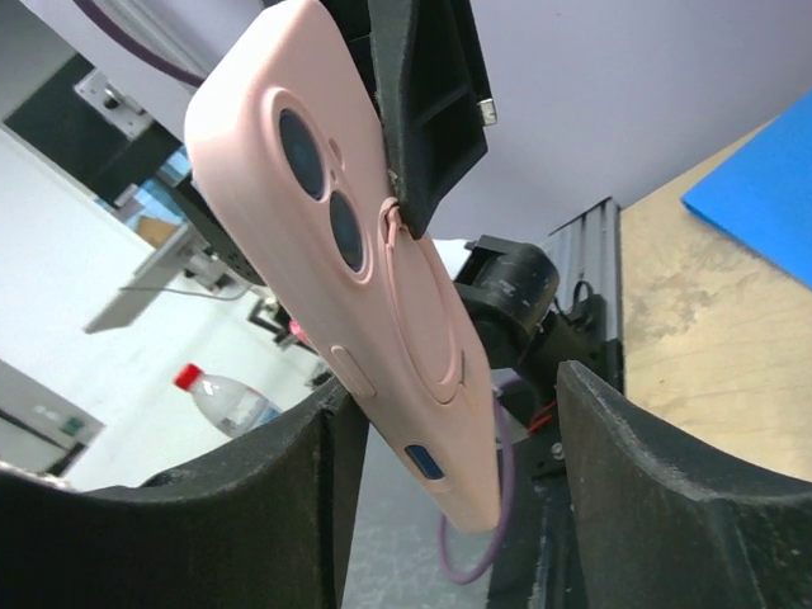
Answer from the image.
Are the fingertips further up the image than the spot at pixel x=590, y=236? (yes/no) no
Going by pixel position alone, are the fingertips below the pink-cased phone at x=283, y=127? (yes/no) yes
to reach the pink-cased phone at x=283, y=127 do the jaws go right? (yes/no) no
